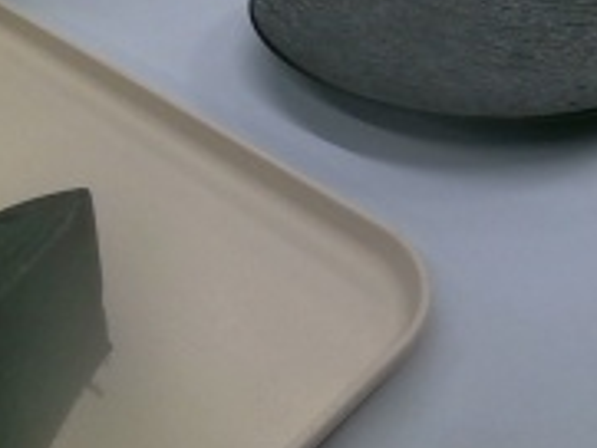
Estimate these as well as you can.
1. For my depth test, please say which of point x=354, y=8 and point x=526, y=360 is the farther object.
Point x=354, y=8
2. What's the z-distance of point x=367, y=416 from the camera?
19.6 centimeters
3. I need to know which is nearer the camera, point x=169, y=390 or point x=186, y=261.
Point x=169, y=390
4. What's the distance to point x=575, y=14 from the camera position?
34.6 centimeters
